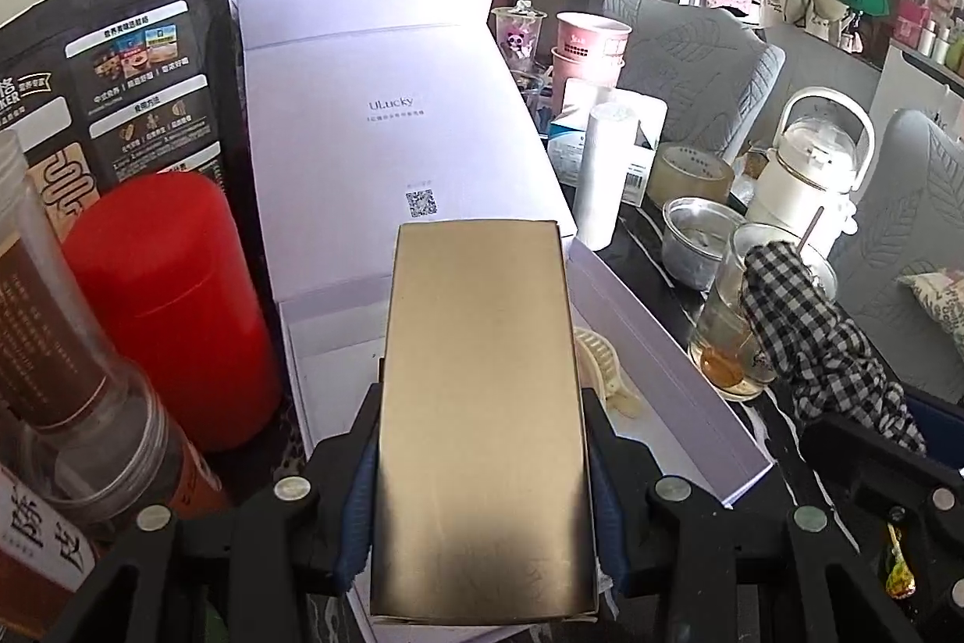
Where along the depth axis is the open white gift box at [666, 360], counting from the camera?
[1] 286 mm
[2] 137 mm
1
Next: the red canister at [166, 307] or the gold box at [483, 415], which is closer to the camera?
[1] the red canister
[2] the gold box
2
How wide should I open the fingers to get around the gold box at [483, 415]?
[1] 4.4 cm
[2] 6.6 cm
1
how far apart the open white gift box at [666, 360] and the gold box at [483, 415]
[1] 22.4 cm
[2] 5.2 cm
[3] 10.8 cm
1
